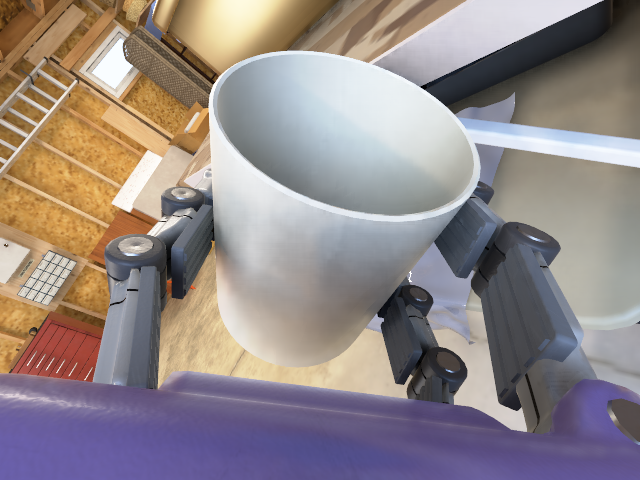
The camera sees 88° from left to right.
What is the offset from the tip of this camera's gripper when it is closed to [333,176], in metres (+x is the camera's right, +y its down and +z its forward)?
(0.009, -0.024, 0.016)

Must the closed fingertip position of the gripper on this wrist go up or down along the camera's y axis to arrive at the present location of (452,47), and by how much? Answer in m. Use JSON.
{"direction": "up", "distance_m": 0.062}

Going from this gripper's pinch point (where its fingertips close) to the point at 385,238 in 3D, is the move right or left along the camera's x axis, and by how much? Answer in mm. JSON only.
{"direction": "right", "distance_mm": 18}

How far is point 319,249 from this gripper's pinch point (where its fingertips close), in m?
0.065

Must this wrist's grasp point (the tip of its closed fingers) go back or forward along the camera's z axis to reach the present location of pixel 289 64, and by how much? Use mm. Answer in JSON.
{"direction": "back", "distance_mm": 30}

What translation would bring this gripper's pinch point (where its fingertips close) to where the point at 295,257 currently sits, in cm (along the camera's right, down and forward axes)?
(-0.4, 1.1, -6.0)

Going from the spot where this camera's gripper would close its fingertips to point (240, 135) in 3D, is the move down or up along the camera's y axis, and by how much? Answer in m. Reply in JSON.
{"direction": "up", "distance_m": 0.032}

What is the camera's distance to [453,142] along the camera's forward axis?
111 mm

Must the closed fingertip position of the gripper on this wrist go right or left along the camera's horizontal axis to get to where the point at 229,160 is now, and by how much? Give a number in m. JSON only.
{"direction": "left", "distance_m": 0.019}

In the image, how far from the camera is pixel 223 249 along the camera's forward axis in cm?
11.1

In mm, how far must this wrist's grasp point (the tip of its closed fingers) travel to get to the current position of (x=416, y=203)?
44

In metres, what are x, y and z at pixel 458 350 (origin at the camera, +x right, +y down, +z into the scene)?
(0.476, 0.379, 1.137)

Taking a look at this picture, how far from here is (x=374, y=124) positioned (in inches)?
5.37

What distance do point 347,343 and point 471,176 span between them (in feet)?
0.292

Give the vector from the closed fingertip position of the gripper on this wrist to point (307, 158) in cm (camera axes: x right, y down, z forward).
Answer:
(-0.3, -3.1, 0.8)

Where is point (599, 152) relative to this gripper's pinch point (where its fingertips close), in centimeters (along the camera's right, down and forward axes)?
(19.0, -5.2, 7.5)

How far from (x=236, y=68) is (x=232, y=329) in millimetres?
105

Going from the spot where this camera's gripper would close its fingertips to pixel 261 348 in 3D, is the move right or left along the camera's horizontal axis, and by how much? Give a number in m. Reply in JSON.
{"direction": "left", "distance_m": 0.022}

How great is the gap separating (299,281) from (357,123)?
0.257 ft

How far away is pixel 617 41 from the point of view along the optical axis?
0.421 metres
